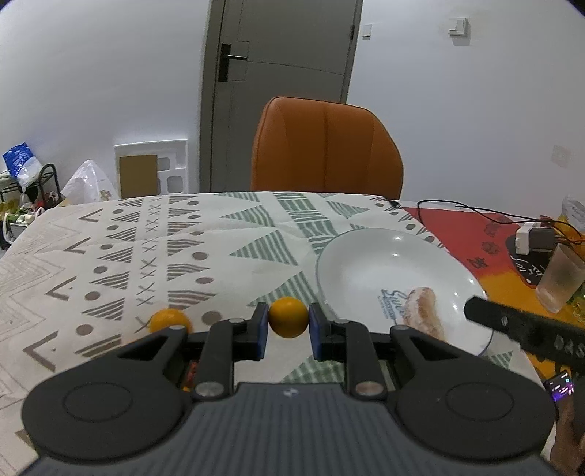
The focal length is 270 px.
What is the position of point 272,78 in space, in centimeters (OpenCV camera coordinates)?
(-10.5, -96.1, 136.0)

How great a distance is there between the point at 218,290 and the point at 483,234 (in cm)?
55.8

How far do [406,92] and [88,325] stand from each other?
1376 mm

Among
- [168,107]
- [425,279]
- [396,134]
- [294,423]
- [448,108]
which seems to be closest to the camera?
[294,423]

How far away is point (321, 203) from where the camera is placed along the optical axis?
1.521 feet

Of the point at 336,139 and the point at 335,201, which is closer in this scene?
the point at 335,201

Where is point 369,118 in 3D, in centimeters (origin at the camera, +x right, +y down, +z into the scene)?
(24.3, -38.7, 74.7)

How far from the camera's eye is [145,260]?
0.940ft

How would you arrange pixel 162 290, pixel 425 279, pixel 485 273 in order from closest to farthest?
pixel 162 290 → pixel 425 279 → pixel 485 273

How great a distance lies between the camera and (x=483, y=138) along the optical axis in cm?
72.3

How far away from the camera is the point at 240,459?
0.038 m

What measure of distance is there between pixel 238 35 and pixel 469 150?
1.298 metres

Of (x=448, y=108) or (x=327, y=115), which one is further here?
(x=448, y=108)

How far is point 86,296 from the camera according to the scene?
0.727ft

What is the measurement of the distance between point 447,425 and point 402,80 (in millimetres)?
1404

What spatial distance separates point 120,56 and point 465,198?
182.3cm

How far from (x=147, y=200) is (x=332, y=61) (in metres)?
1.511

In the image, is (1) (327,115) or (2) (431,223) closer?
(2) (431,223)

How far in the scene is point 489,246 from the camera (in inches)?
17.89

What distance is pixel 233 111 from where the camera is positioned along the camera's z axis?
1.415 metres

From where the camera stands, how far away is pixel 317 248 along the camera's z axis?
1.135 feet

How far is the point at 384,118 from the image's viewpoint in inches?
48.83

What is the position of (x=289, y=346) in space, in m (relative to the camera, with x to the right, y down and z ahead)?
(-0.001, 0.088, 0.226)
